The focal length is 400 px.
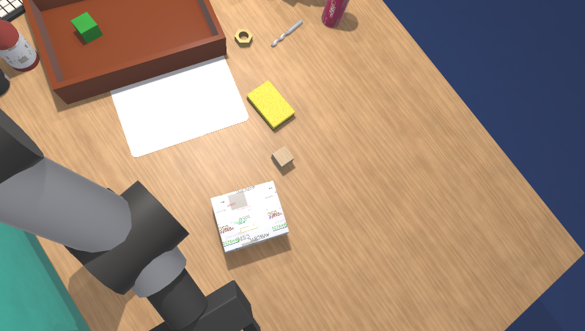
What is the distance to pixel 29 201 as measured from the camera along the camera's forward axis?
1.276 ft

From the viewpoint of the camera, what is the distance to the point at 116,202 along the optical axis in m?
0.471

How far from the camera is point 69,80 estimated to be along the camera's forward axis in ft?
2.772

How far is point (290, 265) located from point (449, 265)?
0.373 metres

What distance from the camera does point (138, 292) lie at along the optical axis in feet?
1.678

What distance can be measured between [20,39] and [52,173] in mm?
609

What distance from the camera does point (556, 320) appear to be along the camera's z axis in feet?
5.850

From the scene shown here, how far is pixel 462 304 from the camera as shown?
908 millimetres

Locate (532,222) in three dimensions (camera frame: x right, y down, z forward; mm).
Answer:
(598, 142, 986)

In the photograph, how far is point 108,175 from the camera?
0.878 m

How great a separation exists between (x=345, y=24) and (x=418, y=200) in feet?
1.642

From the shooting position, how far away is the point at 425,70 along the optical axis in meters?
1.061

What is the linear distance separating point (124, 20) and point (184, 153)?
36.8 centimetres

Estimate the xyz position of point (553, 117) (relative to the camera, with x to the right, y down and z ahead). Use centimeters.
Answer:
(137.0, -25.4, 207.0)

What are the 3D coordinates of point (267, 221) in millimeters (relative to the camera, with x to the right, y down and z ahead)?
(-53, 116, 835)

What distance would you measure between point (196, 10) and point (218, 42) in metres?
0.153

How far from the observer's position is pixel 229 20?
101.9 centimetres

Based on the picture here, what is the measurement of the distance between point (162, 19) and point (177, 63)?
144 mm
